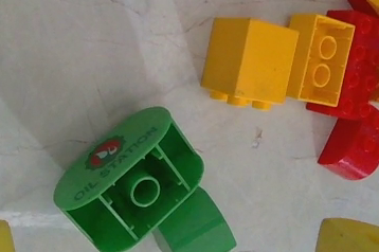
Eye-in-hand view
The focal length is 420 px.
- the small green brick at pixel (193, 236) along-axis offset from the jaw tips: 8.4 centimeters
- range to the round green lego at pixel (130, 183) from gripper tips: 8.0 centimeters
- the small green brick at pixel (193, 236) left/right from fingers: 1.5 centimeters to the right
